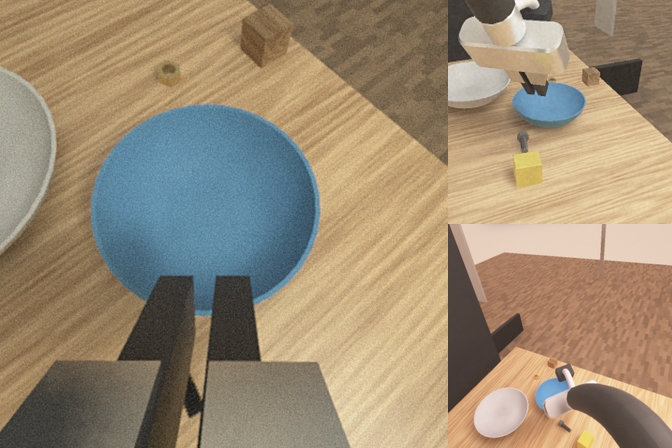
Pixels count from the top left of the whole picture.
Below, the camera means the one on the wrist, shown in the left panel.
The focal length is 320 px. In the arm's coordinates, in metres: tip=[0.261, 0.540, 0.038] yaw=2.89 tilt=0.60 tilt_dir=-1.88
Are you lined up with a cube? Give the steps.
Cube: pixel (265, 35)
Going straight down, the gripper lands at: (210, 313)
Gap right in the picture ≈ 0.043 m
Gap up in the picture ≈ 0.224 m
Picture right, in the arm's axes = (cos(yaw), sin(yaw)) = (cos(2.89), sin(2.89)) = (-0.969, 0.249)
Picture up, in the arm's axes = (-sin(yaw), cos(yaw)) = (-0.249, -0.969)
Move = gap right · picture right + gap up · picture up = 0.043 · (-0.969, 0.249) + 0.224 · (-0.249, -0.969) = (-0.097, -0.206) m
Target = tip + move = (0.261, 0.540) + (-0.097, -0.206) = (0.164, 0.334) m
Length of the move = √((-0.097)² + (-0.206)²) = 0.228 m
Lined up (within 0.02 m)? 0.228 ≥ 0.02, so no
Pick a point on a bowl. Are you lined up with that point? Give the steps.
Bowl: pixel (205, 202)
Going straight down, the gripper lands at: (210, 313)
Gap right in the picture ≈ -0.006 m
Gap up in the picture ≈ 0.082 m
Picture right, in the arm's axes = (cos(yaw), sin(yaw)) = (cos(2.89), sin(2.89)) = (-0.969, 0.249)
Picture up, in the arm's axes = (-sin(yaw), cos(yaw)) = (-0.249, -0.969)
Move = gap right · picture right + gap up · picture up = -0.006 · (-0.969, 0.249) + 0.082 · (-0.249, -0.969) = (-0.015, -0.081) m
Target = tip + move = (0.261, 0.540) + (-0.015, -0.081) = (0.246, 0.459) m
Length of the move = √((-0.015)² + (-0.081)²) = 0.082 m
Lined up (within 0.02 m)? 0.082 ≥ 0.02, so no
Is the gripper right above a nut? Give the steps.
Nut: pixel (168, 69)
Going straight down, the gripper lands at: (210, 313)
Gap right in the picture ≈ -0.042 m
Gap up in the picture ≈ 0.213 m
Picture right, in the arm's axes = (cos(yaw), sin(yaw)) = (cos(2.89), sin(2.89)) = (-0.969, 0.249)
Picture up, in the arm's axes = (-sin(yaw), cos(yaw)) = (-0.249, -0.969)
Move = gap right · picture right + gap up · picture up = -0.042 · (-0.969, 0.249) + 0.213 · (-0.249, -0.969) = (-0.012, -0.217) m
Target = tip + move = (0.261, 0.540) + (-0.012, -0.217) = (0.249, 0.323) m
Length of the move = √((-0.012)² + (-0.217)²) = 0.217 m
Lined up (within 0.02 m)? 0.217 ≥ 0.02, so no
